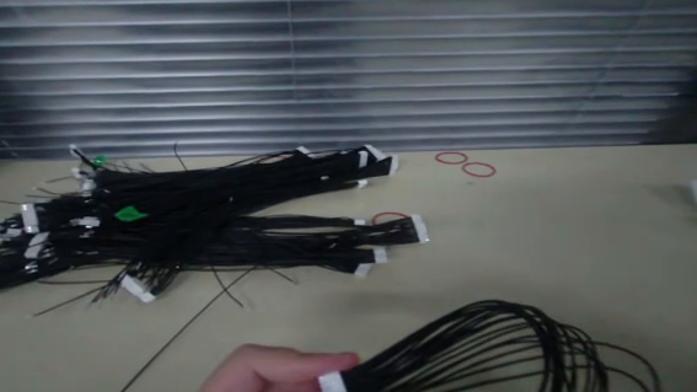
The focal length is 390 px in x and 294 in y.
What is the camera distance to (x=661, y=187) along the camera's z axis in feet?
1.443

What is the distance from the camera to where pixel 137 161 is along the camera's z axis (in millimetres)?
445

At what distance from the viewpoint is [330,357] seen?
0.145 meters

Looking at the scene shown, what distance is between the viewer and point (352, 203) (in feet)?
1.267

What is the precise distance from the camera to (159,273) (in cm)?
27.1

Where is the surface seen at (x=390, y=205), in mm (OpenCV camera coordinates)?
(39, 13, 387)

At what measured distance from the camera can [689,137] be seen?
0.557 meters

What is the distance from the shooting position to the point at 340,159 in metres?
0.408

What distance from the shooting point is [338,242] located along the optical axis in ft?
1.037

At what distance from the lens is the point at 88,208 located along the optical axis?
0.332 metres

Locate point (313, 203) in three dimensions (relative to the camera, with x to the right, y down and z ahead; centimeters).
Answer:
(-3.6, 1.1, 37.6)

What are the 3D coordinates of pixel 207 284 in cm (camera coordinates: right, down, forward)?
(-10.2, 8.5, 26.8)
